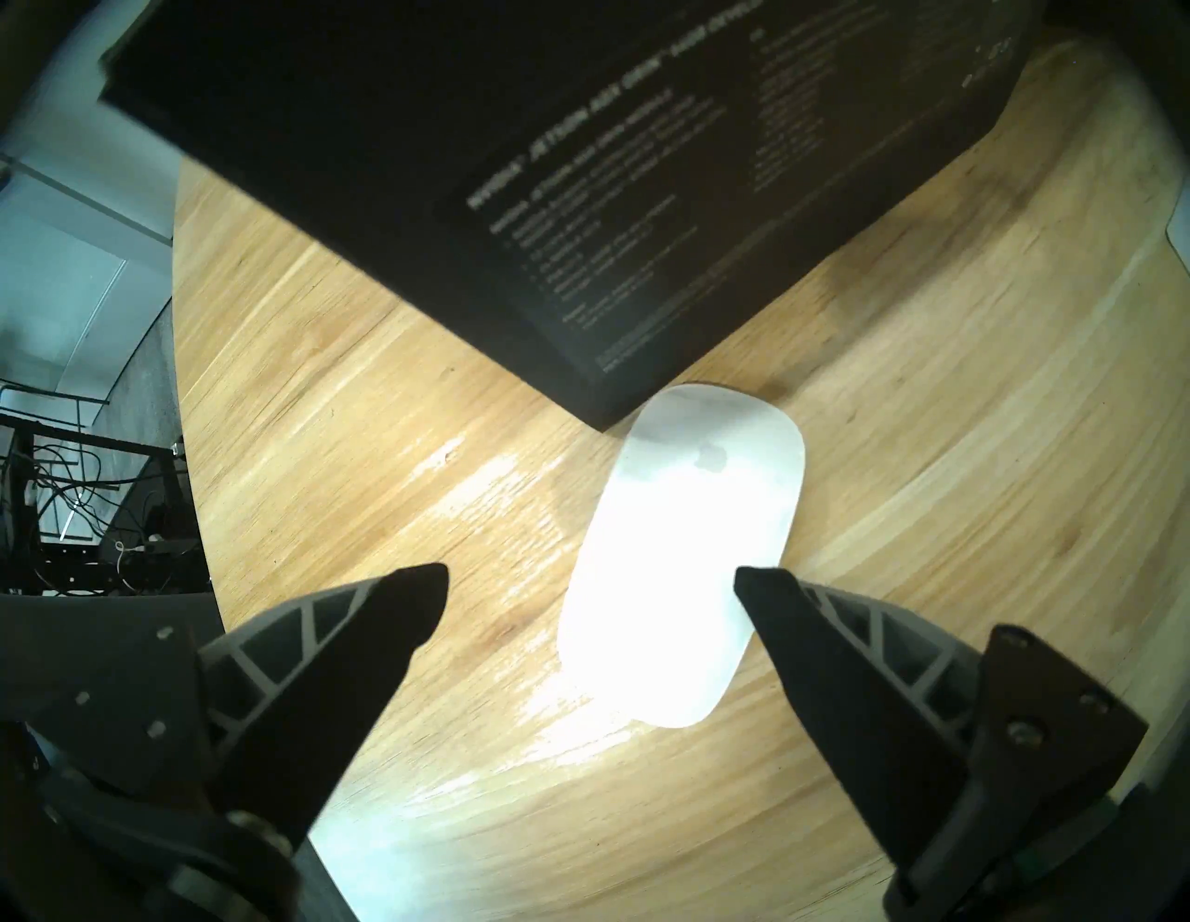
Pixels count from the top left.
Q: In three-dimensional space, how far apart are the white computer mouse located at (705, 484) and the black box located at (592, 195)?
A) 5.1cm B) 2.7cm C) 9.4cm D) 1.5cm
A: C) 9.4cm
